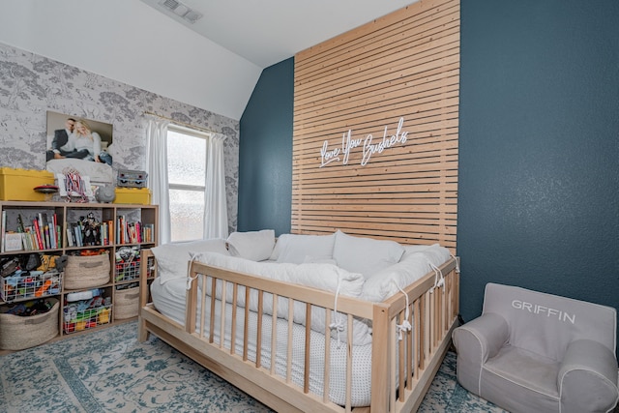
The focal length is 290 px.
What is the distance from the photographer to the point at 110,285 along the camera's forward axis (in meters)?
2.78

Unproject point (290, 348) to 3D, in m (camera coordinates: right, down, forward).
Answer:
(-0.09, 0.66, 1.36)

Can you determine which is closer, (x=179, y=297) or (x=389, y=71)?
(x=179, y=297)

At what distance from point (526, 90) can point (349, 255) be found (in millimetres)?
1902

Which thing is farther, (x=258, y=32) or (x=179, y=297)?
(x=258, y=32)

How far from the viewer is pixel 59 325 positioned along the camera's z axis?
253 cm

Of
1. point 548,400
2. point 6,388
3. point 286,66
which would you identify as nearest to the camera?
point 548,400

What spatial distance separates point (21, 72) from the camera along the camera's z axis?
2604 millimetres

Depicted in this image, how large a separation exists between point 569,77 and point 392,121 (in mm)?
1319

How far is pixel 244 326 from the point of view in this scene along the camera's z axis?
5.11ft

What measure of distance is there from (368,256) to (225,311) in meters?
1.27

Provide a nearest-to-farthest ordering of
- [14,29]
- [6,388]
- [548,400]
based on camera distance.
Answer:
[548,400] < [6,388] < [14,29]

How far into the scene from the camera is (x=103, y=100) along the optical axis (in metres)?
3.11

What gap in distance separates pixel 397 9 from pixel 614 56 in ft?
5.73

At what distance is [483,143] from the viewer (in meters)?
2.42

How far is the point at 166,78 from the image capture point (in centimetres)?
349

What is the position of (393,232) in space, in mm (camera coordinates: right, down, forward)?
(821, 256, 2875)

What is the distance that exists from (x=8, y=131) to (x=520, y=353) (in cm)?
432

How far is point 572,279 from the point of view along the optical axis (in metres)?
2.06

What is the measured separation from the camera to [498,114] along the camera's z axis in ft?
7.72

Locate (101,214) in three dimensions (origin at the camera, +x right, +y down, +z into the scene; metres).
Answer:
(-2.19, 0.08, 3.08)

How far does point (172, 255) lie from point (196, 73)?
2.41 metres
